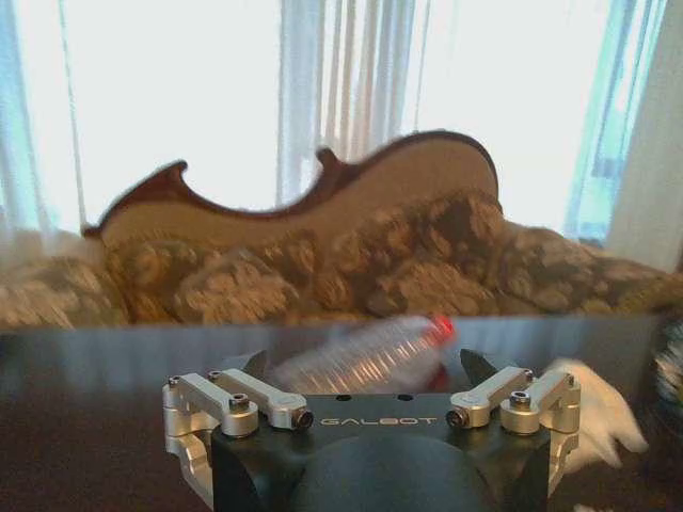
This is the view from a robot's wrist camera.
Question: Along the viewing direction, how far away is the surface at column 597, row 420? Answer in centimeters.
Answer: Around 33.5 cm.

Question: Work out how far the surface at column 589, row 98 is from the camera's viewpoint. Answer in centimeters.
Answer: Approximately 255.3 cm.

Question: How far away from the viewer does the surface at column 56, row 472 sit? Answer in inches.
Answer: Around 10.9 in.

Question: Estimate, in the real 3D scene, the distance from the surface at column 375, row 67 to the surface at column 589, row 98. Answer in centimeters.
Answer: They're about 138.6 cm apart.

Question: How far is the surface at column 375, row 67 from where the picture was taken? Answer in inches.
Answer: I'd say 87.5 in.

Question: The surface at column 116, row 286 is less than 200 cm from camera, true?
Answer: Yes.

